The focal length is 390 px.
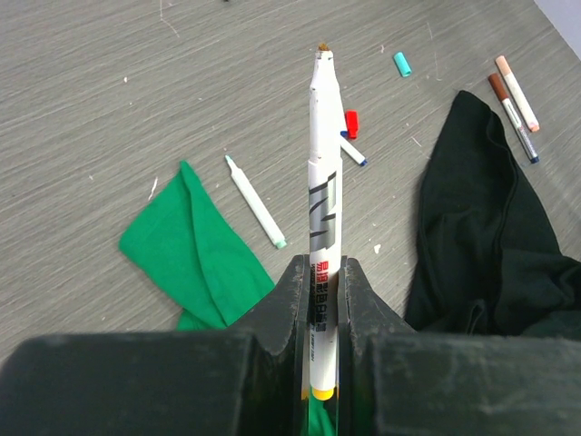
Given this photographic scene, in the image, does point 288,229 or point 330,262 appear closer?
point 330,262

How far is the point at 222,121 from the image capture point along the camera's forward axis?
43.2cm

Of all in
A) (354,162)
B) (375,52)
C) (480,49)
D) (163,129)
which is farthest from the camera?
(480,49)

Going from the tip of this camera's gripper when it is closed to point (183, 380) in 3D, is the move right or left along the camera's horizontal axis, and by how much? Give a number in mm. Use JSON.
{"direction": "left", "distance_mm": 20}

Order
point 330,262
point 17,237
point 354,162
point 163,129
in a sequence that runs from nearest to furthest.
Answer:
1. point 330,262
2. point 17,237
3. point 163,129
4. point 354,162

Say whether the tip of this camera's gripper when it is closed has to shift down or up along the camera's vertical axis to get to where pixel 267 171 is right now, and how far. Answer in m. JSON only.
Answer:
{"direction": "up", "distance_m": 0.069}

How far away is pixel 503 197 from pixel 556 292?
12.7 cm

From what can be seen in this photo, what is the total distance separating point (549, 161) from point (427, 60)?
0.226m

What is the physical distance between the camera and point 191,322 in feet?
1.168

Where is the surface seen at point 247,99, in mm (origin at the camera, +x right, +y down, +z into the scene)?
(-47, -132, 445)

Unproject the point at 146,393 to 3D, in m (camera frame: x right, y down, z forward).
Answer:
(-0.011, 0.014, 0.032)

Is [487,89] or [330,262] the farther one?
[487,89]

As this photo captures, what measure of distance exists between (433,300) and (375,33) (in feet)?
1.162

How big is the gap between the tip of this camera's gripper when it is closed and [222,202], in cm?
27.2

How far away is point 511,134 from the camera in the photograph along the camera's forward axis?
0.519m

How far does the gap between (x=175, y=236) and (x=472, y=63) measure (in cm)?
46.9

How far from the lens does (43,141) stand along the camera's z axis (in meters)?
0.386

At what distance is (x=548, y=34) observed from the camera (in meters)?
0.600

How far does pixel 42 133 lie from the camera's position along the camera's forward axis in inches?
15.29

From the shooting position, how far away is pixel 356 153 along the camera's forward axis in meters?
0.447

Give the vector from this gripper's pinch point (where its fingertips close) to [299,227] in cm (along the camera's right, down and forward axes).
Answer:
(-0.1, -0.9, 26.7)

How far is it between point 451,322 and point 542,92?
1.339 feet

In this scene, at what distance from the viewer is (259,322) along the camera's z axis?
3.30 inches

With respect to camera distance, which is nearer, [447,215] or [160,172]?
[160,172]

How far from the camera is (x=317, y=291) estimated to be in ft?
0.343

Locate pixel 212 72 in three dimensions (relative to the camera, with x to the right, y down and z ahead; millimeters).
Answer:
(-85, -162, 446)

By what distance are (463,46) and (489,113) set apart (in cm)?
12.1
